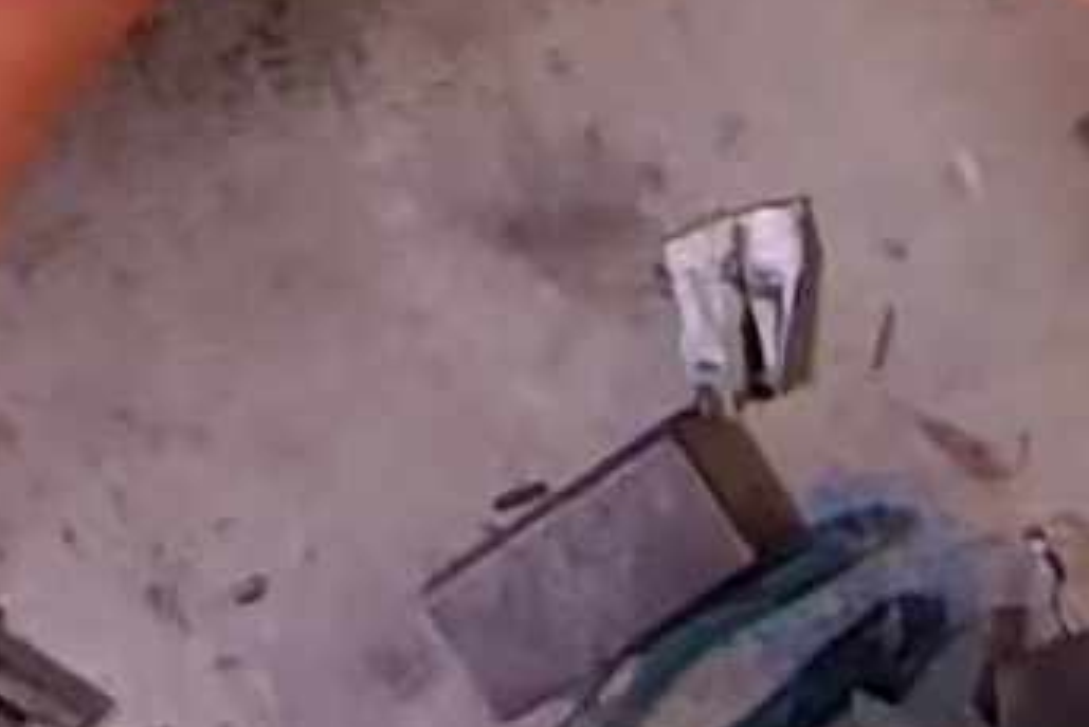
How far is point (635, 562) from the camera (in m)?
0.695
